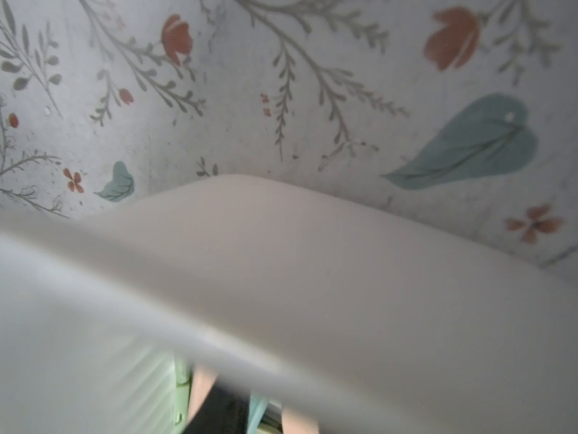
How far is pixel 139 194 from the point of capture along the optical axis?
0.351ft

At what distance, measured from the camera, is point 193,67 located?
78 millimetres

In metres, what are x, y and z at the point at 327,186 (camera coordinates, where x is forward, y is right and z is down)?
(0.079, 0.012, -0.009)

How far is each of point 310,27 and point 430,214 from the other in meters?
0.059

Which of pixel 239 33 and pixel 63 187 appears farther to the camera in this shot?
pixel 63 187

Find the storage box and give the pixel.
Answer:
[324, 281]

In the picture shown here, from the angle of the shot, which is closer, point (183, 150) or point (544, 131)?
point (544, 131)

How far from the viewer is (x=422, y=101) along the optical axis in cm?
6.3

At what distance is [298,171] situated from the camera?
80 mm

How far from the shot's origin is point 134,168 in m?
0.102

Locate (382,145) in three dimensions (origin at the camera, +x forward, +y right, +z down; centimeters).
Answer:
(6.9, 2.6, -1.9)

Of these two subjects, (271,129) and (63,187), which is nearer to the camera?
(271,129)

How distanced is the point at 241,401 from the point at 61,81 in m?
0.132

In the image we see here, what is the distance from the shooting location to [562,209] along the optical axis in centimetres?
6.2

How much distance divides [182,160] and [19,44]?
0.273 feet

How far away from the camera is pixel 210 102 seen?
0.080 meters

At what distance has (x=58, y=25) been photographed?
87 mm
